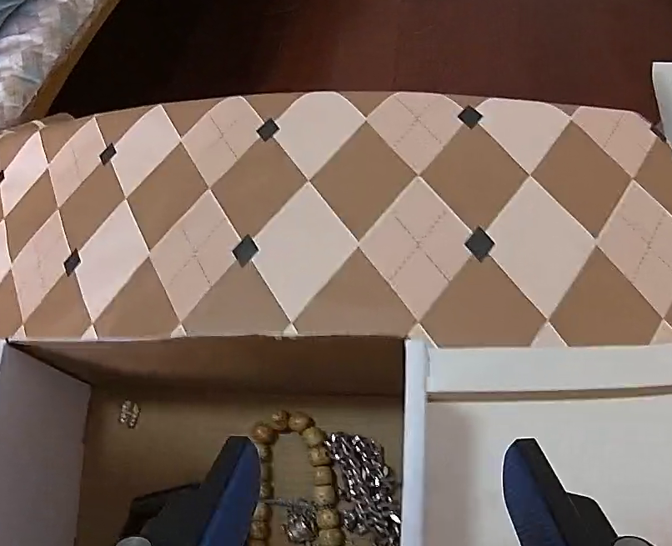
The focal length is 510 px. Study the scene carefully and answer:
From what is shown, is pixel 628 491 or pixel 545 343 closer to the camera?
pixel 628 491

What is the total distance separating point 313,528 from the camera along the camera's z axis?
0.653ft

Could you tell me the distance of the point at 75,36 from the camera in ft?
1.81

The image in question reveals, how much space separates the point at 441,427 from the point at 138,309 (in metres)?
0.17

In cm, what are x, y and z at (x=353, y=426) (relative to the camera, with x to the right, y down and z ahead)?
(0.7, 6.7, 22.0)

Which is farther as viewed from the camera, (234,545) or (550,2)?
(550,2)

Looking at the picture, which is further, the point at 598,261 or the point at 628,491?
the point at 598,261

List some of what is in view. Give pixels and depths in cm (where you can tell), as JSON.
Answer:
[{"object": "wooden bead bracelet", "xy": [326, 517]}, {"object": "cardboard box", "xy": [39, 418], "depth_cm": 21.0}, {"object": "heavier silver link chain", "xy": [368, 488]}]

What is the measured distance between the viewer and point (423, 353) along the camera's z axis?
6.23 inches

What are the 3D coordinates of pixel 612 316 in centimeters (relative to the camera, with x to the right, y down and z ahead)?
(13.2, 1.9, 22.1)

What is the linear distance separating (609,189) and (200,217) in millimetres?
231

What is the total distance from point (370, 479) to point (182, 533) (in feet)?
0.46

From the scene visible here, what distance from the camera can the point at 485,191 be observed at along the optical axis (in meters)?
0.26

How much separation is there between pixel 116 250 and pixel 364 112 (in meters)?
0.17

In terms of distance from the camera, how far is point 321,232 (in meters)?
0.27

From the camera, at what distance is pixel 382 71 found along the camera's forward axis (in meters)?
0.97

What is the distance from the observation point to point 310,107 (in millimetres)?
314

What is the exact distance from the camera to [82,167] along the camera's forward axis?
33.8 cm
